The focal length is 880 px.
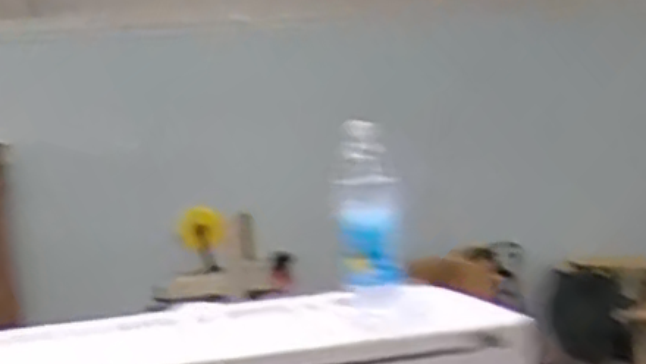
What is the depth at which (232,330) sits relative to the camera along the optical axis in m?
1.13

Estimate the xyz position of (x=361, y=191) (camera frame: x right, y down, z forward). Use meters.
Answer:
(0.048, 0.012, 1.089)

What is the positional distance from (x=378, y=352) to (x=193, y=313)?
0.37 meters

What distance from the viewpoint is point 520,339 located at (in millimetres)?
923

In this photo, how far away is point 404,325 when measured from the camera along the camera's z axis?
3.600ft

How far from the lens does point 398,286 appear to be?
1.09 metres

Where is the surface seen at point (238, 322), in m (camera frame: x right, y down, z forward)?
(-0.110, 0.183, 1.143)

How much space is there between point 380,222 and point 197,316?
279 mm

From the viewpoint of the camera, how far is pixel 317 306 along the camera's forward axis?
1.12 metres

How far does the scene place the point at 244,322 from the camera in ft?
3.73

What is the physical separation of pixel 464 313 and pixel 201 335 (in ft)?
1.10

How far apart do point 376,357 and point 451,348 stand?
7.6 cm

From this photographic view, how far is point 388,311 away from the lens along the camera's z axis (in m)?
1.10

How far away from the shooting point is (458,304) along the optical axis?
1.10 meters

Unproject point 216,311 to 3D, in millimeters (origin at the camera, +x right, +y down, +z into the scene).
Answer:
(-141, 172, 1160)

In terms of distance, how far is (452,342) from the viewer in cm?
88.1
